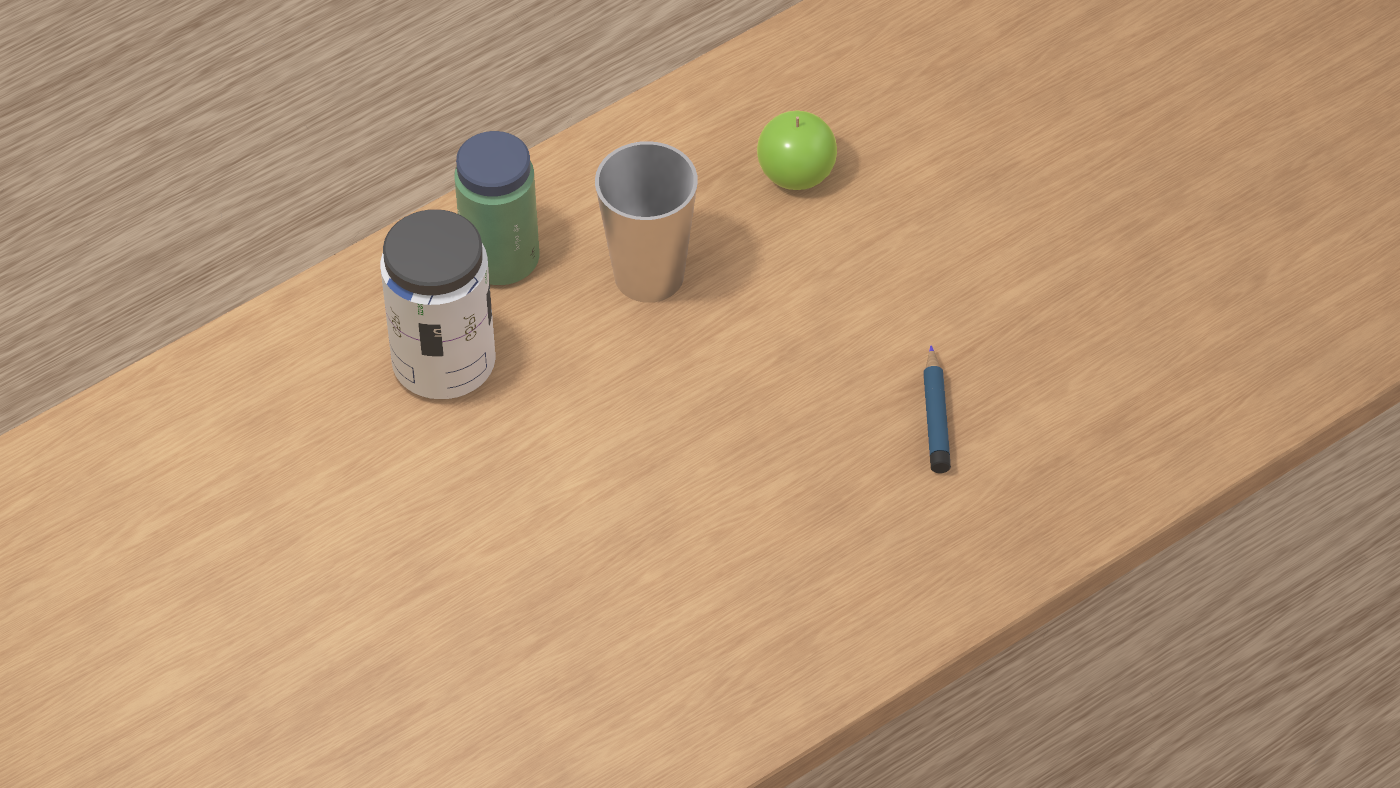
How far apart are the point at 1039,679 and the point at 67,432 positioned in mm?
1055

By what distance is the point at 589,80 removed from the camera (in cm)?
411.6

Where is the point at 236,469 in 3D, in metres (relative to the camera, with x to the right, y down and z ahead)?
(-0.348, 0.057, 2.989)

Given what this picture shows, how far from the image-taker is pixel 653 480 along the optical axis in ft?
9.77

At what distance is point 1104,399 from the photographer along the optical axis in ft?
9.91

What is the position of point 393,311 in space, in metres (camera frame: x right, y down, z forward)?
(-0.228, -0.061, 2.957)

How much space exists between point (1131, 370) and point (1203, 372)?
55 mm

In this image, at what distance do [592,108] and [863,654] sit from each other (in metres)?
1.32

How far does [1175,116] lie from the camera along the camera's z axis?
3191 mm

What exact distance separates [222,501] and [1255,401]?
784mm

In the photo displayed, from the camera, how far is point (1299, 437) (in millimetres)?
2997

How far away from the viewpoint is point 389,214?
401.0 cm

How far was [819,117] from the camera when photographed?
3.13 metres

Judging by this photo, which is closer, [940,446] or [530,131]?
[940,446]

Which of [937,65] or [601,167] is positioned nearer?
[601,167]

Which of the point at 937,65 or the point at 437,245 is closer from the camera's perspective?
the point at 437,245

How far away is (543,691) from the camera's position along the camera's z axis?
2.87 metres
